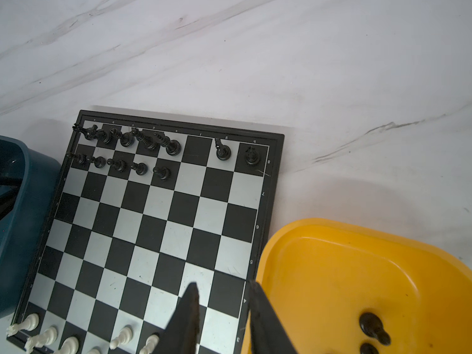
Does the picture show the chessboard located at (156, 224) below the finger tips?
No.
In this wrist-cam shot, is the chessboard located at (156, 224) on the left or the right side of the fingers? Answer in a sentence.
I'd say left.
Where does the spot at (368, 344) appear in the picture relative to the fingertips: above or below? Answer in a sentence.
In the picture, the spot at (368, 344) is below the fingertips.
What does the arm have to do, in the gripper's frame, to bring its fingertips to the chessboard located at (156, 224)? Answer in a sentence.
Move 7.9cm to the left, 8.5cm down and 15.0cm forward.
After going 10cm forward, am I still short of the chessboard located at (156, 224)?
yes
